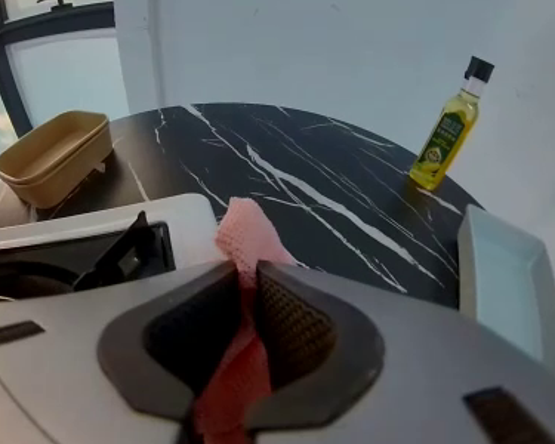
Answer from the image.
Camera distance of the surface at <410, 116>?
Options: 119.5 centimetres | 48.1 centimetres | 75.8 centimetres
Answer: 75.8 centimetres
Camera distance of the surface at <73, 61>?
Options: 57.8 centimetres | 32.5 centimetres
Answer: 57.8 centimetres
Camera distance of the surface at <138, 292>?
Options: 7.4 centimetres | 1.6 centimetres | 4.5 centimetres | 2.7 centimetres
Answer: 7.4 centimetres
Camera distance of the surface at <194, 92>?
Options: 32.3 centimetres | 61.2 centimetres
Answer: 61.2 centimetres
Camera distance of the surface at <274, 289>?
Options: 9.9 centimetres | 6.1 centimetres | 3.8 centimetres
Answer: 9.9 centimetres
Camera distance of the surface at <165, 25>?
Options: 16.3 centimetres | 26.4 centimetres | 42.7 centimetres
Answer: 42.7 centimetres
